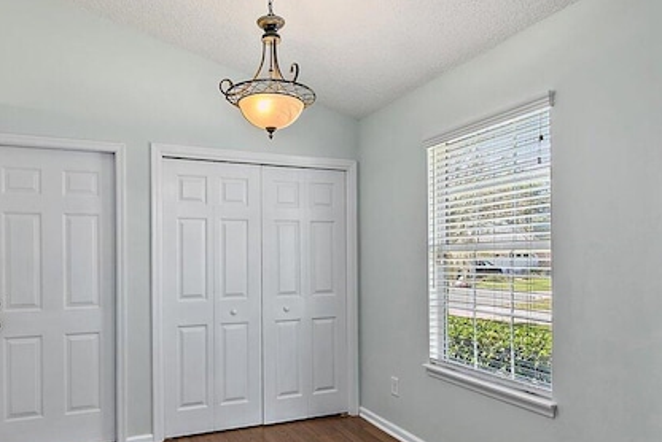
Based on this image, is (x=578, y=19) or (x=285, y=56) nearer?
(x=578, y=19)

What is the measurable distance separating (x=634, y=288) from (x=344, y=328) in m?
2.32

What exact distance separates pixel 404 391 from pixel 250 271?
1412 mm

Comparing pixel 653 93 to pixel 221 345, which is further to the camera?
pixel 221 345

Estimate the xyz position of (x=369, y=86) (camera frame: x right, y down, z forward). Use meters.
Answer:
(0.26, -0.91, 3.59)

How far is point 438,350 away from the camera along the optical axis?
3210 millimetres

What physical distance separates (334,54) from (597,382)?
7.65ft

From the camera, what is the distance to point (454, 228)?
312 centimetres

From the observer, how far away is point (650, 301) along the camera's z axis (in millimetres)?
2043

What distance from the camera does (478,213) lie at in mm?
2940

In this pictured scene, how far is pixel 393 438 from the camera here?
3.50 metres

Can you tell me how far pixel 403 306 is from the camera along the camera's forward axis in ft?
11.6

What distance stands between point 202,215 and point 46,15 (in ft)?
5.35

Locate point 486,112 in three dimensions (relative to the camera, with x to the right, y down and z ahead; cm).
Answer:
(84, -58, 289)

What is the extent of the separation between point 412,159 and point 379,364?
5.08ft

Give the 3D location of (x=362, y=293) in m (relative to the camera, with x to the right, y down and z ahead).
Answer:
(0.24, 0.59, 4.07)

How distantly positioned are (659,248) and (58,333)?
330 centimetres

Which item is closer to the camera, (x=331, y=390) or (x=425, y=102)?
(x=425, y=102)

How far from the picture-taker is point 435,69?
3.21 meters

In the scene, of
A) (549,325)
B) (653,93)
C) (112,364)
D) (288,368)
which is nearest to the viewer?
(653,93)

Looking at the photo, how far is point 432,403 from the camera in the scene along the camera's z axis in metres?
3.20

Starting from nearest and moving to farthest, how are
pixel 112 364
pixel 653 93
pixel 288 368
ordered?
pixel 653 93
pixel 112 364
pixel 288 368

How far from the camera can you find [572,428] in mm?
2316
